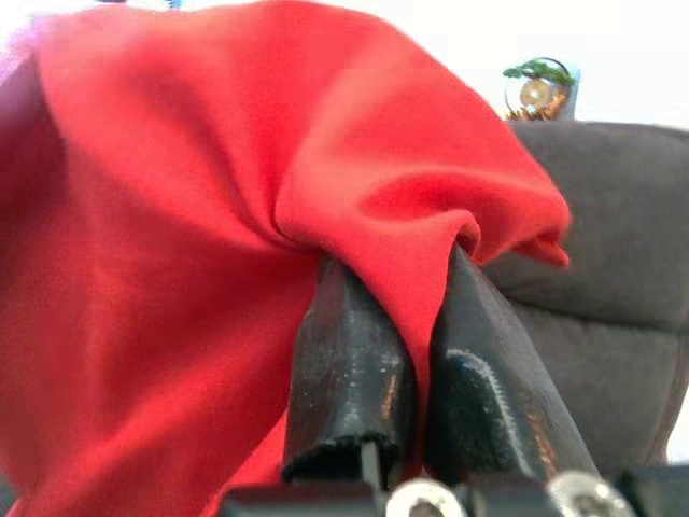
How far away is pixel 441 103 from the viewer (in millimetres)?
91

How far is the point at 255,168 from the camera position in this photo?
0.089 m

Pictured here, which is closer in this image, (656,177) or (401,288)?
(401,288)

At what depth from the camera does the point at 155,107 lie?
0.308 ft

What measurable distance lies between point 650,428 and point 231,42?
1.764ft

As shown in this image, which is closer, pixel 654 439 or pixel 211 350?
pixel 211 350

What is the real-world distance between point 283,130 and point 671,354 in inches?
20.24

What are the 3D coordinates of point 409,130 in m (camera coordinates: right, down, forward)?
(0.014, -0.025, 0.088)

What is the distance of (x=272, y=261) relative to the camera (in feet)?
0.294

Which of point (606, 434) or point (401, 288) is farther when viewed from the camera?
point (606, 434)

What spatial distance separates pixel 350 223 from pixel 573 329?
492 millimetres

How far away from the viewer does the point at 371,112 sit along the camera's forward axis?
87mm

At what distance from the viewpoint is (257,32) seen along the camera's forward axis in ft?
0.321

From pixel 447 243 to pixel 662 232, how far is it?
463 millimetres

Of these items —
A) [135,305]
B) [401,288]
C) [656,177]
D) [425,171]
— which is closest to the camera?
[401,288]

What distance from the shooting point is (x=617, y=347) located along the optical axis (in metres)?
0.453

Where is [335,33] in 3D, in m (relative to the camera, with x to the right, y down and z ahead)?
(-0.001, -0.051, 0.101)

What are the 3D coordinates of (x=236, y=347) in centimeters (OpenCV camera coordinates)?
(-2.5, 2.2, 10.1)

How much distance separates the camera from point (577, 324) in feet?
1.551

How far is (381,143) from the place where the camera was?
85mm

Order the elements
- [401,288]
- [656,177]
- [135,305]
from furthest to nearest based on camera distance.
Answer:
[656,177]
[135,305]
[401,288]

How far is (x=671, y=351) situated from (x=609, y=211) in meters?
0.160

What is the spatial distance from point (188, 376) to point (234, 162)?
5.3 centimetres
